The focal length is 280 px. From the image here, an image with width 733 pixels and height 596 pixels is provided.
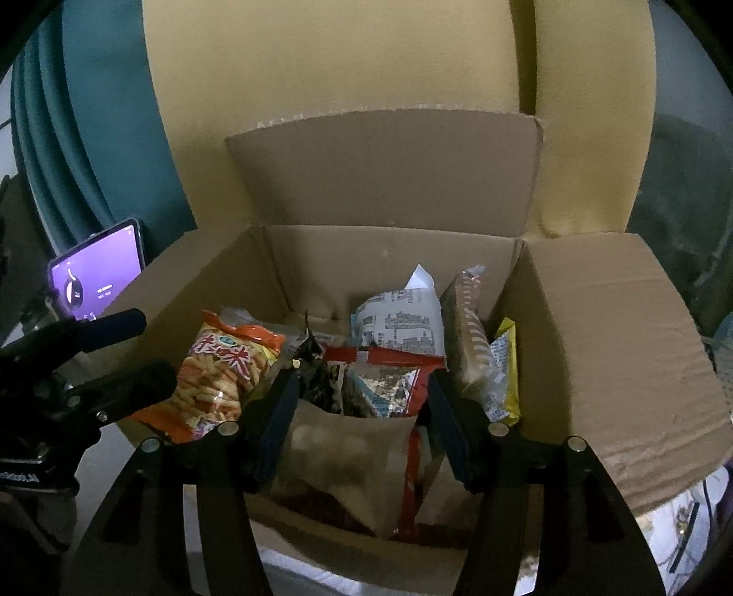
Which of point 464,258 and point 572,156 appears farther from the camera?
point 464,258

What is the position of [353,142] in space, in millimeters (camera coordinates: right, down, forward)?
(-7, -119, 191)

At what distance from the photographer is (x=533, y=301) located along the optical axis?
176mm

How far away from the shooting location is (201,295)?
0.22m

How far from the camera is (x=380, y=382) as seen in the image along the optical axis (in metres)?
0.18

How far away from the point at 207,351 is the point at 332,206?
0.542 feet

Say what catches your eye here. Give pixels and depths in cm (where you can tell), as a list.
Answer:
- pouch [399, 321]: 21.7 cm
- cardboard box [609, 349]
- small packet [502, 376]: 17.6 cm
- red-edged packet [380, 381]: 18.5 cm

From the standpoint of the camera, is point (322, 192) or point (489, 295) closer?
point (322, 192)

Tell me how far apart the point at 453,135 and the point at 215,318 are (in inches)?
8.25

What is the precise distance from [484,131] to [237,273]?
9.96 inches

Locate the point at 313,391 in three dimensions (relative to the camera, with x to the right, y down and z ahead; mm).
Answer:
(-35, 66, 193)

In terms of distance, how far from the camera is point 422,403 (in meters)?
0.17

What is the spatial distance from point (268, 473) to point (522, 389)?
0.541ft

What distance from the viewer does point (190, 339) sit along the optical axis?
0.21 meters

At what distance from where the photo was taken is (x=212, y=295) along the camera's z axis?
0.24 meters

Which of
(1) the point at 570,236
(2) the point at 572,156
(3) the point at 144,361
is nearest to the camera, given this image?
(2) the point at 572,156

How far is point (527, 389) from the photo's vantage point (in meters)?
0.15

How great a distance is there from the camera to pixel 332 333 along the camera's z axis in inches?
13.05
